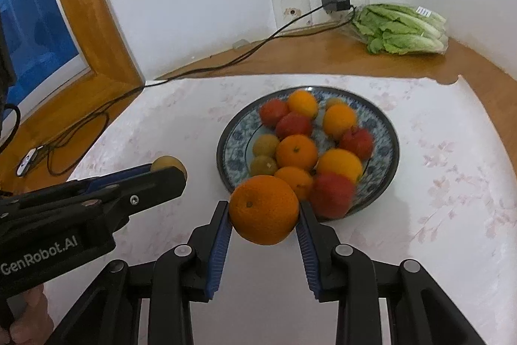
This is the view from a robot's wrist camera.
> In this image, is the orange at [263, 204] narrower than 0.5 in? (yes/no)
no
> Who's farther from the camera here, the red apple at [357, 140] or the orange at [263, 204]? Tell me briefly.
The red apple is more distant.
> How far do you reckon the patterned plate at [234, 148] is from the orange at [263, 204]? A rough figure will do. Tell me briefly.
They're about 6 in apart.
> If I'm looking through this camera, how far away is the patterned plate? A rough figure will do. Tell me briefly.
About 9 in from the camera.
